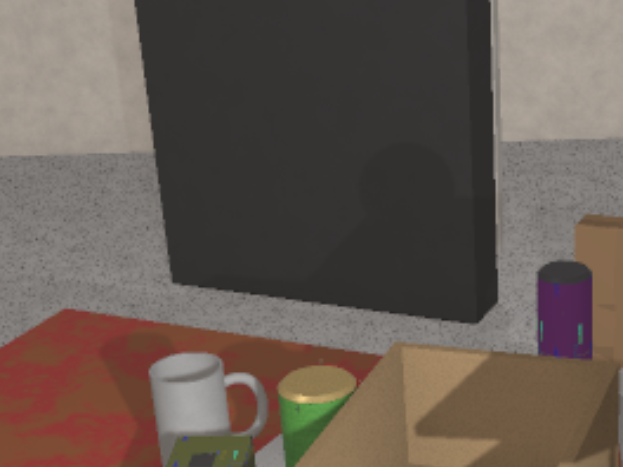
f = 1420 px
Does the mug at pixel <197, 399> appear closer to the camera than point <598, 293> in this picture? Yes.
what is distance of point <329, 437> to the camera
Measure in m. Around 1.09 m.
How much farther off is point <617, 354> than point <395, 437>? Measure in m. Around 1.44 m.
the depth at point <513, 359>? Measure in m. Around 1.19 m.
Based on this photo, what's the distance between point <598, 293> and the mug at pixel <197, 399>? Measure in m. Around 1.54 m.
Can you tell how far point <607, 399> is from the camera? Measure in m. Around 1.13 m.
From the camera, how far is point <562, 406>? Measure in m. Around 1.19 m.
